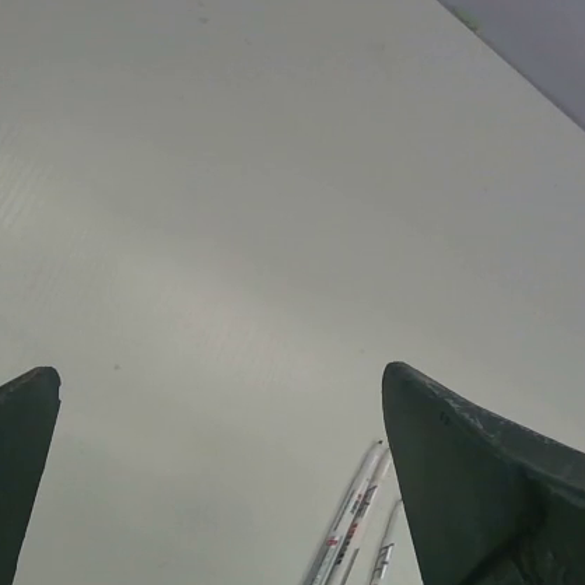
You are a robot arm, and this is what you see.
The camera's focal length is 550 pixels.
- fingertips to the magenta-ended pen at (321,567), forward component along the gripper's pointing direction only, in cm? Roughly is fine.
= 2
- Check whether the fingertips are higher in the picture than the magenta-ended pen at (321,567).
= yes
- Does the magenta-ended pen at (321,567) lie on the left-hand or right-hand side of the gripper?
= right
